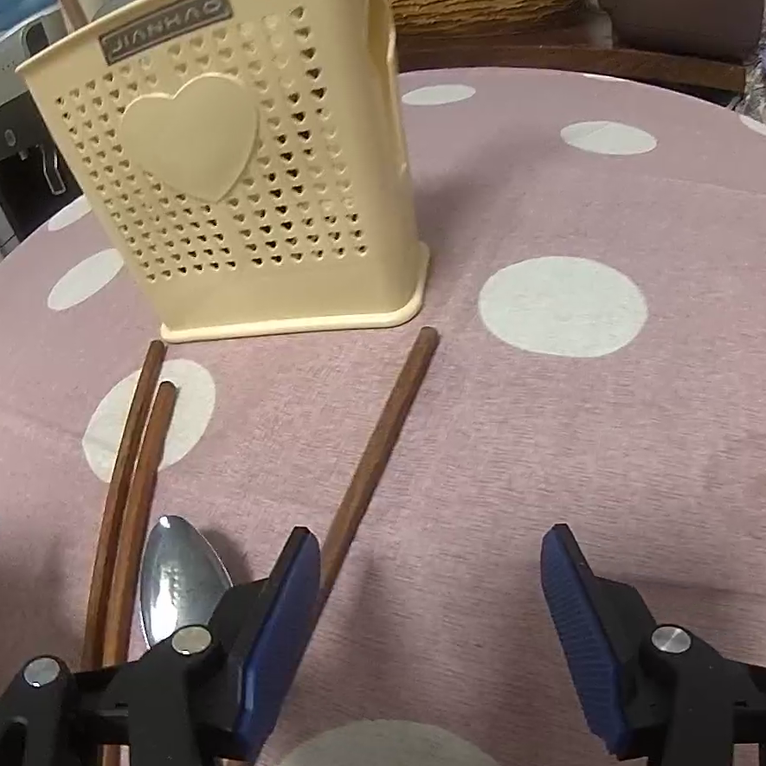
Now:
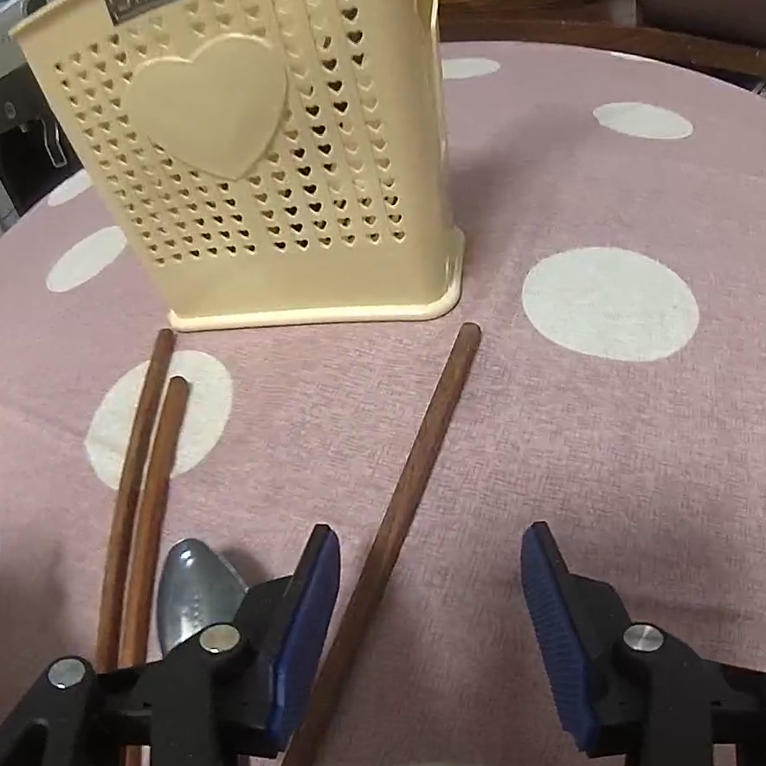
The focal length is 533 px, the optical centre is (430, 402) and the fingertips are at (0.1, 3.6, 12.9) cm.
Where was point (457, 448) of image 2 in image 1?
[413, 438]
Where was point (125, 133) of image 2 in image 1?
[118, 161]
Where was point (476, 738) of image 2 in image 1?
[424, 698]
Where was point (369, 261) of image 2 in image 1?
[336, 275]
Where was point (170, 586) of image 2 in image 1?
[154, 561]
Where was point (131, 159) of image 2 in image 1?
[124, 184]
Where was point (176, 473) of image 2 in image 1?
[163, 465]
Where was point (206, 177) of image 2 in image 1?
[190, 200]
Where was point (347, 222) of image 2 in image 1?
[316, 239]
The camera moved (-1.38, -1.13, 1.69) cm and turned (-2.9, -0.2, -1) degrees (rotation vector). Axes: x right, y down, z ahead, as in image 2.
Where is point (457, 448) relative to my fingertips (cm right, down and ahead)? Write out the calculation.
In image 1: (413, 438)
Lens distortion: small
With the camera's turn undone = (413, 438) rotated by (2.9, 0.2, 1) degrees = (415, 411)
Disparity in x = 415 - 457 = -42 px
Pixels from centre = 415 - 430 = -15 px
Depth = (focal length * move right - pixels from centre * move ahead) / disparity = (533 * (-1.38) - (-15) * 1.69) / (-42) = (-735.54 - (-25.35)) / (-42) = -710.19 / (-42) = 16.9 cm
Right of the camera = (x - centre x) * depth / focal length = (457 - 430) * 16.9 / 533 = 0.9 cm
Down from the camera = (y - centre y) * depth / focal length = (448 - 402) * 16.9 / 533 = 1.5 cm
Offset = (right, down, depth) - fingertips = (0.9, 1.5, 16.9) - (0.1, 3.6, 12.9) = (0.8, -2.1, 4.0) cm
Between the fingers? no
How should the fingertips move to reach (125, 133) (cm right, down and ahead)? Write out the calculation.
In image 1: (118, 161)
Lens distortion: too large to triangulate
Estimated depth ≈ 14.3 cm
Right of the camera ≈ -10.4 cm
Down from the camera ≈ -9.2 cm
Offset = (right, down, depth) - fingertips = (-10.4, -9.2, 14.3) - (0.1, 3.6, 12.9) = (-10.5, -12.8, 1.4) cm
Between the fingers? no
